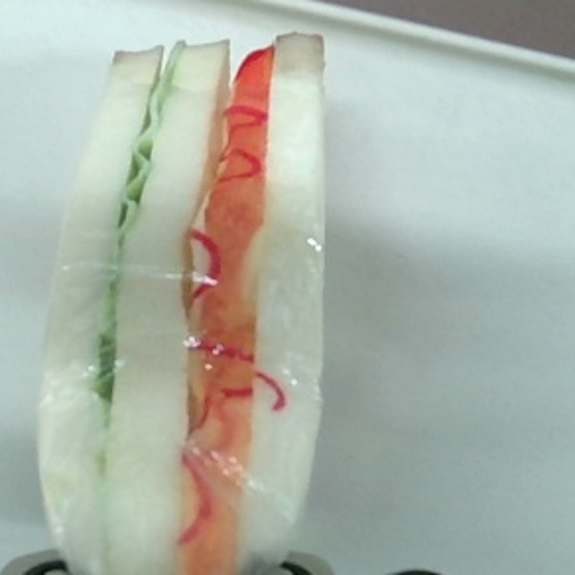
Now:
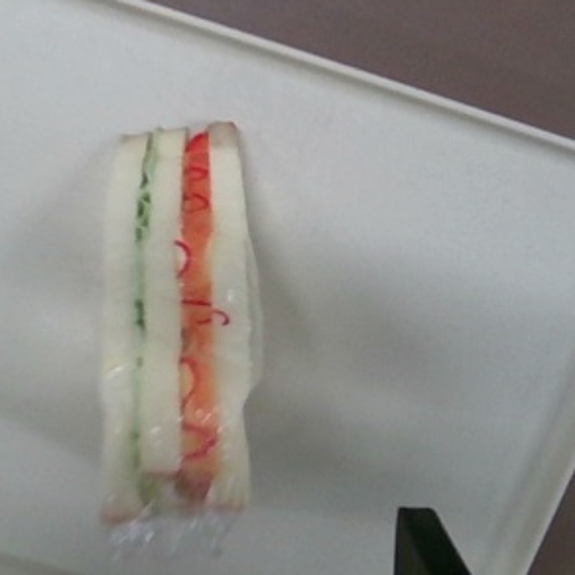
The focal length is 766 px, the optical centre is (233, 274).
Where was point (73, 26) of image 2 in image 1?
[113, 21]
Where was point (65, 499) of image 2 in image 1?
out of view
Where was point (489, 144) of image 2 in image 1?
out of view
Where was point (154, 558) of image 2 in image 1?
out of view
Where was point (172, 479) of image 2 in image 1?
out of view
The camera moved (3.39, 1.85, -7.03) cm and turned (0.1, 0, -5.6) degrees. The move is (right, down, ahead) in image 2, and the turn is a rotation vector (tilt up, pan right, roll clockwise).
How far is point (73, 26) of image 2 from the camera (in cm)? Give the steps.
In image 1: (113, 21)
Lens distortion: small
With the camera's turn undone = (113, 21) rotated by (-0.1, 0, 5.6) degrees = (138, 12)
Shift in x = 138 − 73 = 65 px
Pixels from centre = 138 − 233 = -95 px
Depth = (focal length × move right − pixels from centre × move ahead) / shift = (766 × 3.39 − (-95) × (-7.03)) / 65 = (2596.74 − 667.85) / 65 = 1928.89 / 65 = 29.7 cm
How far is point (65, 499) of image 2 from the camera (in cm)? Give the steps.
In image 1: out of view, so can't triangulate
Depth by eye ≈ 34.0 cm
